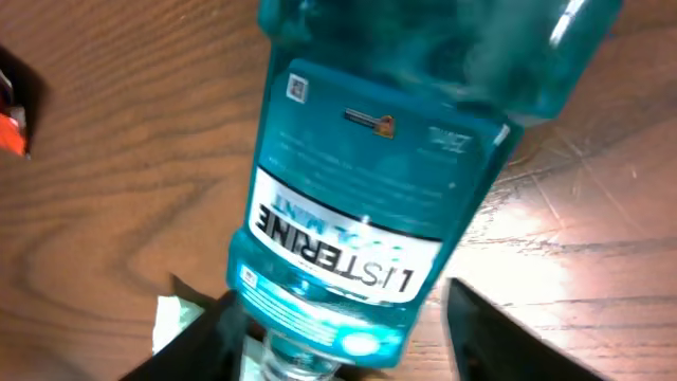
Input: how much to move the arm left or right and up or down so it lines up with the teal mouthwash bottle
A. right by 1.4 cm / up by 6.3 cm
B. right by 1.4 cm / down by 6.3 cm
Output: A
